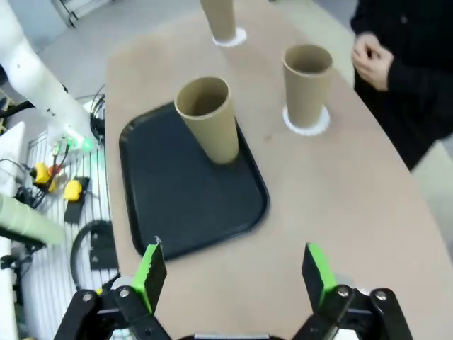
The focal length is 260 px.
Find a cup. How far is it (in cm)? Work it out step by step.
Position in the image: (203, 104)
Endpoints: (187, 125), (234, 117)
Span in the image = sqrt((234 - 187)^2 + (125 - 117)^2) = 48 px
Physical span ≈ 7.3 cm
Distance = focal length * physical span / span in the image = 260 * 7.3 / 48 = 39.5 cm
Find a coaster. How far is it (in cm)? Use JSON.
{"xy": [318, 127], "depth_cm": 49.4}
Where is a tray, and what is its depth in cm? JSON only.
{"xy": [187, 201], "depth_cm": 47.6}
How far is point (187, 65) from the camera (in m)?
0.638
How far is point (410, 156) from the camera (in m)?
0.622
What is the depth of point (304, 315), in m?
0.360
